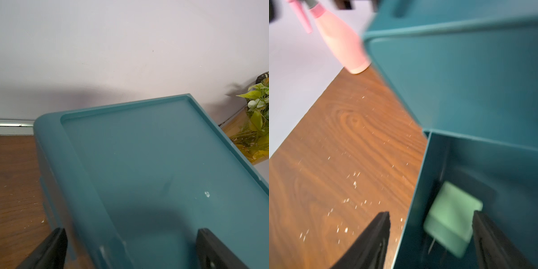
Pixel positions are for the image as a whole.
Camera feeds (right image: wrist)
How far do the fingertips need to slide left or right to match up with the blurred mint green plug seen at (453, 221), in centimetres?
Right 2.1 cm.
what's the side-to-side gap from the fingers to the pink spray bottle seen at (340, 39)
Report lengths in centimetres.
Left 21.4 cm.
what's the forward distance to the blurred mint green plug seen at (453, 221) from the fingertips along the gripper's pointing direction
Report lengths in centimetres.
Approx. 2.4 cm.
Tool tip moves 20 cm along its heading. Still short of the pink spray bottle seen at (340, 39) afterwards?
Yes.
